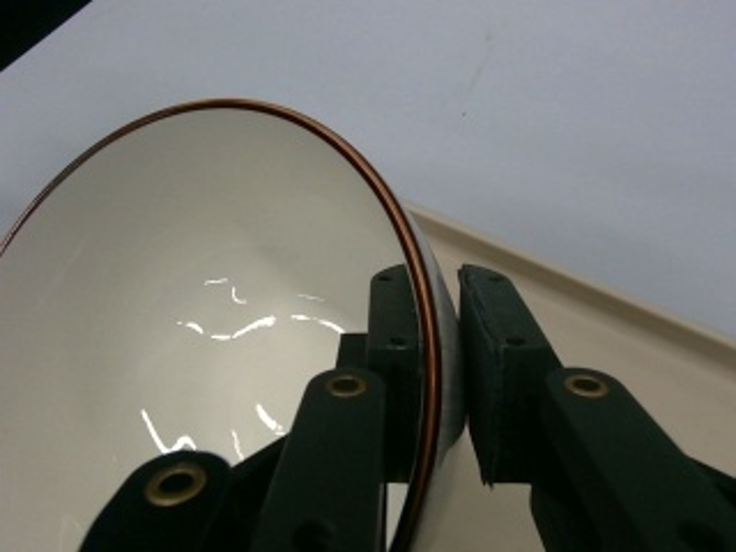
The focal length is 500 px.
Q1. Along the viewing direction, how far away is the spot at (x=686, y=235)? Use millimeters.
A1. It's roughly 195 millimeters from the lens.

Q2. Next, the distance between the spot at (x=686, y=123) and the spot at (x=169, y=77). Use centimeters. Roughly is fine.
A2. Somewhere around 32 centimeters.

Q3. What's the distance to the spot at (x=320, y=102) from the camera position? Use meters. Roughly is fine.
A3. It's roughly 0.30 meters from the lens.

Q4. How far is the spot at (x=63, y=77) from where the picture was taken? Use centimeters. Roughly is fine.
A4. Depth: 39 centimeters.

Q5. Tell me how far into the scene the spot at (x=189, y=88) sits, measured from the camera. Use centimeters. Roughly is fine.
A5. 34 centimeters.

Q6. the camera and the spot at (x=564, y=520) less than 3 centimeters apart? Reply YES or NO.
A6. NO

